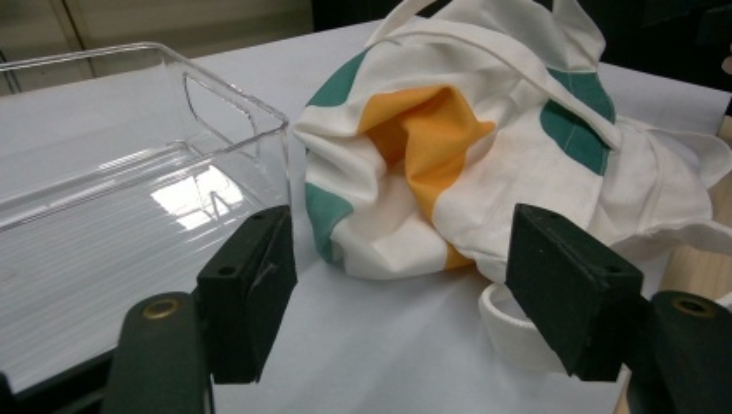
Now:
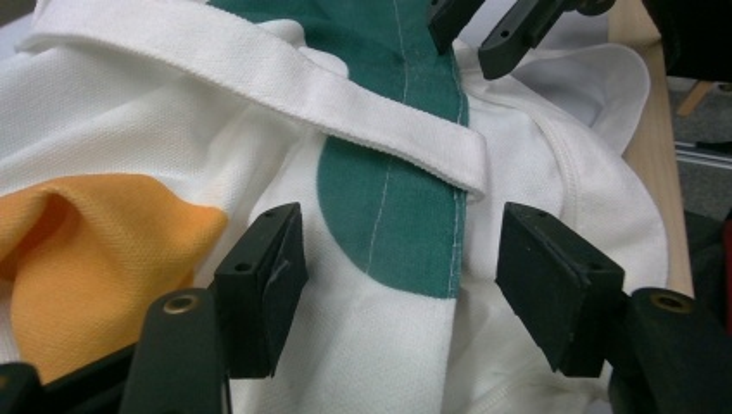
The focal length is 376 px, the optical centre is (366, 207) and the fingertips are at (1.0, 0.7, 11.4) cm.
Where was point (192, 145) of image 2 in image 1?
[473, 100]
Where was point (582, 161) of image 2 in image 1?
[672, 167]
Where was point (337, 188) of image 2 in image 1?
[550, 122]
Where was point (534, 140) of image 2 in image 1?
[645, 152]
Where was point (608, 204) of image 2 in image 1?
[681, 191]
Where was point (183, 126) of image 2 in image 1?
[473, 89]
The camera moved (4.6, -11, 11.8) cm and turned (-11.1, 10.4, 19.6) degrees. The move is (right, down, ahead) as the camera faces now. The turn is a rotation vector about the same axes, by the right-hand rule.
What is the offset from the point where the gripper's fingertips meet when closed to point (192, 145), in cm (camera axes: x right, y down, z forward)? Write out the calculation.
Match in image 1: (473, 100)
Lens distortion: small
Corrected for the turn = (473, 100) rotated by (11.1, -10.4, -19.6) degrees = (352, 0)
Parallax in x = 352 - 192 = 160 px
Pixels from centre = 352 - 366 = -14 px
Depth = (focal length × move right - pixels from centre × move ahead) / parallax = (376 × 4.6 - (-14) × 11.8) / 160 = (1729.6 - (-165.2)) / 160 = 1894.8 / 160 = 11.8 cm
Right of the camera = (x - centre x) × depth / focal length = (192 - 366) × 11.8 / 376 = -5.5 cm
Down from the camera = (y - centre y) × depth / focal length = (145 - 207) × 11.8 / 376 = -1.9 cm
Offset = (right, down, depth) - fingertips = (-5.5, -1.9, 11.8) - (1.0, 0.7, 11.4) = (-6.5, -2.6, 0.4) cm
Between the fingers? no
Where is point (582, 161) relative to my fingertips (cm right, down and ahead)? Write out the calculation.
Match in image 1: (672, 167)
Lens distortion: small
Corrected for the turn = (672, 167) rotated by (11.1, -10.4, -19.6) degrees = (548, 15)
Parallax in y = 15 - 161 = -146 px
Pixels from centre = 15 - 207 = -192 px
Depth = (focal length × move down - pixels from centre × move ahead) / parallax = (376 × (-11) - (-192) × 11.8) / (-146) = (-4136 - (-2265.6)) / (-146) = -1870.4 / (-146) = 12.8 cm
Right of the camera = (x - centre x) × depth / focal length = (582 - 366) × 12.8 / 376 = 7.4 cm
Down from the camera = (y - centre y) × depth / focal length = (161 - 207) × 12.8 / 376 = -1.6 cm
Offset = (right, down, depth) - fingertips = (7.4, -1.6, 12.8) - (1.0, 0.7, 11.4) = (6.4, -2.3, 1.4) cm
Between the fingers? no
